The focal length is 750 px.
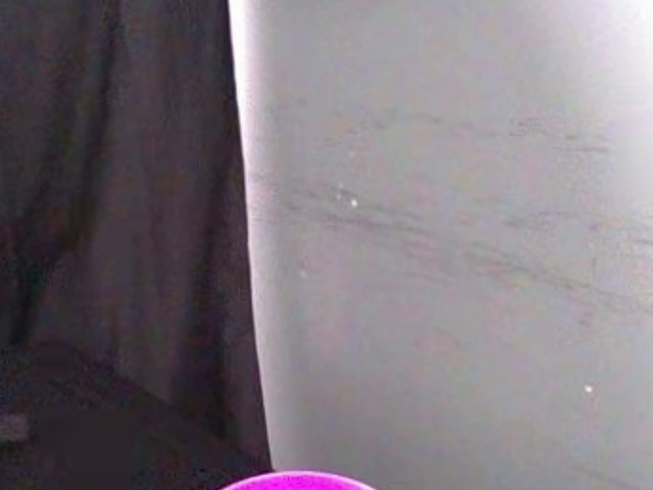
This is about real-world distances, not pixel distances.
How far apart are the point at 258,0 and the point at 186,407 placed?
551 millimetres

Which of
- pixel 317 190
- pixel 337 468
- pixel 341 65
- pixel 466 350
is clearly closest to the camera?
pixel 466 350

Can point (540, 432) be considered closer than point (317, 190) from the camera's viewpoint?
Yes

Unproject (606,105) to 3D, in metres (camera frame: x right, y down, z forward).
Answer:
(0.245, -0.122, 0.700)

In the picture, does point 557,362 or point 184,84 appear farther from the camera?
point 184,84

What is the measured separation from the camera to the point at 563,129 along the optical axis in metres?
0.730

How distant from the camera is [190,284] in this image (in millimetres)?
1000

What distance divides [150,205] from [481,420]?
0.500m

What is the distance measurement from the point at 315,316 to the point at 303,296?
0.033m

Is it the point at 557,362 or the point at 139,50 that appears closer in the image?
the point at 557,362

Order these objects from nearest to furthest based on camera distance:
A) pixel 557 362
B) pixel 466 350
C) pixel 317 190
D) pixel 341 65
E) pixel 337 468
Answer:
pixel 557 362, pixel 466 350, pixel 341 65, pixel 317 190, pixel 337 468

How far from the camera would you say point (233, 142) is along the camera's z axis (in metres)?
0.925

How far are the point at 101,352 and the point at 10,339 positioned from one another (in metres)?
0.127

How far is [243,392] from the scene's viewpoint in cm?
97.3

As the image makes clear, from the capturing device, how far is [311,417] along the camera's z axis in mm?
1056

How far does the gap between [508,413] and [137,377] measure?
1.654ft

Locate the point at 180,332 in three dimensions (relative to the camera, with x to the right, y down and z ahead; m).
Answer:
(-0.202, 0.121, 1.013)

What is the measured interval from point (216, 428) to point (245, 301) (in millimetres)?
190

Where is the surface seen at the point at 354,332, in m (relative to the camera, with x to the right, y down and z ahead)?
(0.035, 0.113, 0.961)

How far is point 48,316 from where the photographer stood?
94.8 cm

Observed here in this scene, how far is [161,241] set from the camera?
100.0 cm

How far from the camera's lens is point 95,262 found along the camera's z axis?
0.969 m

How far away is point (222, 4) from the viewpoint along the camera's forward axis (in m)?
0.914
